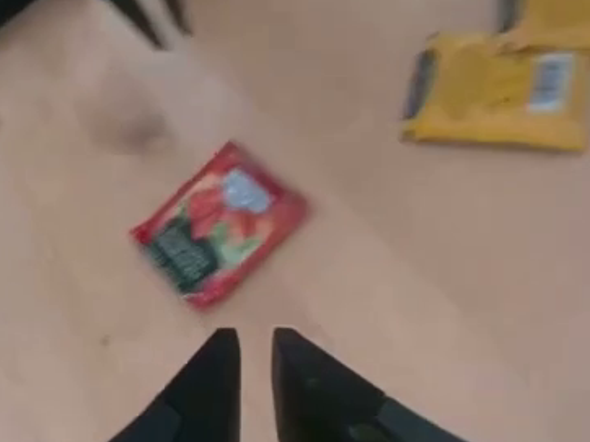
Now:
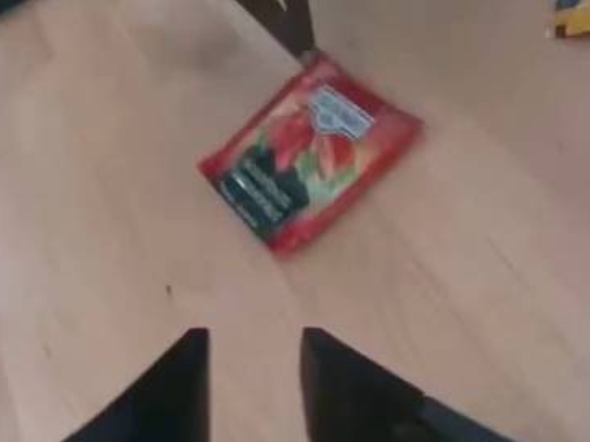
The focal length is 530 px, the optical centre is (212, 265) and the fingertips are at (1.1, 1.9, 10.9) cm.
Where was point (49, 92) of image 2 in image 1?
out of view
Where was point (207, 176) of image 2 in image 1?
[138, 242]
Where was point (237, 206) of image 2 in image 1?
[162, 267]
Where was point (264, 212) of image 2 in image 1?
[185, 273]
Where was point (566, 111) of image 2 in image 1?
[412, 198]
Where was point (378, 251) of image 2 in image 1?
[276, 308]
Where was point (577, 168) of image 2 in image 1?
[421, 243]
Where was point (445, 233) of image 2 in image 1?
[327, 292]
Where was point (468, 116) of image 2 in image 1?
[345, 201]
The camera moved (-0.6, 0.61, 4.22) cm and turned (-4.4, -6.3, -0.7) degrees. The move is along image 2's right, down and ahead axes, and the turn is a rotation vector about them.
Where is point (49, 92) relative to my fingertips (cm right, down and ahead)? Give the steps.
Same point in image 1: out of view, so can't triangulate
Estimated depth ≈ 32.1 cm
Right of the camera = (x - centre x) * depth / focal length = (49 - 212) * 32.1 / 530 = -9.9 cm
Down from the camera = (y - centre y) * depth / focal length = (92 - 265) * 32.1 / 530 = -10.5 cm
From the fingertips = (right, down, depth) - fingertips = (-9.9, -10.5, 32.1) - (1.1, 1.9, 10.9) = (-11.0, -12.4, 21.2) cm
Would the fingertips close on that exact spot? no
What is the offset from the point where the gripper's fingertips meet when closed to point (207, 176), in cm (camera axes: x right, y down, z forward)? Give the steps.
Same point in image 1: (138, 242)
Lens distortion: small
With the camera's turn undone = (138, 242) rotated by (4.4, 6.3, 0.7) degrees = (197, 201)
Disparity in y = 201 - 176 = 25 px
Pixels from centre = 201 - 265 = -64 px
Depth = (focal length * move down - pixels from centre * move ahead) / disparity = (530 * 0.61 - (-64) * 4.22) / 25 = (323.3 - (-270.08)) / 25 = 593.38 / 25 = 23.7 cm
Right of the camera = (x - centre x) * depth / focal length = (207 - 212) * 23.7 / 530 = -0.2 cm
Down from the camera = (y - centre y) * depth / focal length = (176 - 265) * 23.7 / 530 = -4.0 cm
From the fingertips = (right, down, depth) - fingertips = (-0.2, -4.0, 23.7) - (1.1, 1.9, 10.9) = (-1.3, -5.9, 12.8) cm
Would the fingertips close on that exact spot? no
